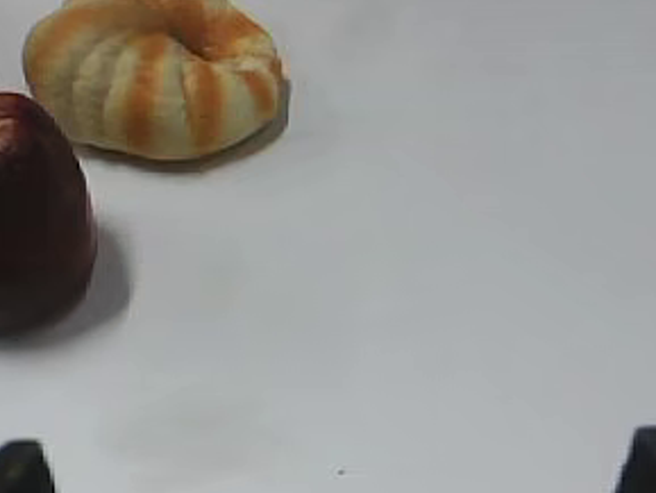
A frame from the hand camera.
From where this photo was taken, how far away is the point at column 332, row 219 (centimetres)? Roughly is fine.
About 42 cm.
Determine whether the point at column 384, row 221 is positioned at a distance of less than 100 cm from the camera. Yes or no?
yes
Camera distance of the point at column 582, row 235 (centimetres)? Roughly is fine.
40 cm, roughly.
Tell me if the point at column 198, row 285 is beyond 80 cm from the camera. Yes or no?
no
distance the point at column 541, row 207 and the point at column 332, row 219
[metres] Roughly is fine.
Roughly 0.08 m.
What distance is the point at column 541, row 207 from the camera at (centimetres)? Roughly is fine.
Depth: 41 cm.
